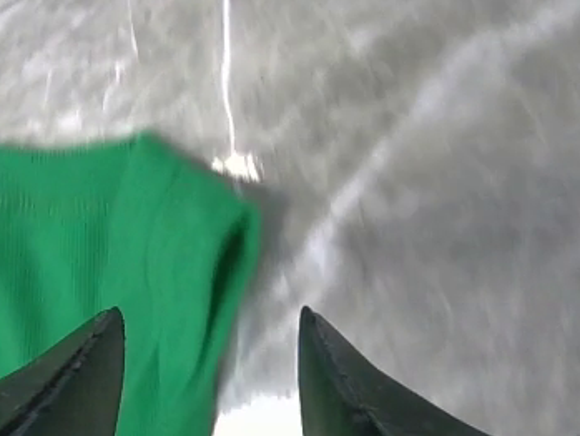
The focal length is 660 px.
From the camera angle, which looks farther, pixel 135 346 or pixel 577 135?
pixel 135 346

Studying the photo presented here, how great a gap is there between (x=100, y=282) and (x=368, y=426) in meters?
0.160

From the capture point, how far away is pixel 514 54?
198 millimetres

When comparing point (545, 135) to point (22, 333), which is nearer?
point (545, 135)

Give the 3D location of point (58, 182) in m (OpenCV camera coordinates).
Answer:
(-0.080, -0.012, 0.221)

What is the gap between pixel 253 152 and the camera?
0.697ft

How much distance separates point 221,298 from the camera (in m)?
0.204

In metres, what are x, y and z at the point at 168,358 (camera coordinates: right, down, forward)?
(-0.041, 0.047, 0.216)

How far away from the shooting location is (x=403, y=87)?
0.669ft

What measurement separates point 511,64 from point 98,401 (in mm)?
151

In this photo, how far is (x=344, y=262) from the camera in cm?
21.2

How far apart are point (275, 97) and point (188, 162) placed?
3.5cm

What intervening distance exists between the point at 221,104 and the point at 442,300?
94 mm

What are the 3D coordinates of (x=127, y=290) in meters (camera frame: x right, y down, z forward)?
(-0.056, 0.025, 0.221)

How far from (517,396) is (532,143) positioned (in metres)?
0.078

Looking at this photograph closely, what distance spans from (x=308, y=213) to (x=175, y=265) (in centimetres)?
4.6

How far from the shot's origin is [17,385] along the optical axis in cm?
9.5

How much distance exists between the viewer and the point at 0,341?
230mm

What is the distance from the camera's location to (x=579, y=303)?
20.3 centimetres

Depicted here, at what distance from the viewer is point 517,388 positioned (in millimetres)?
208
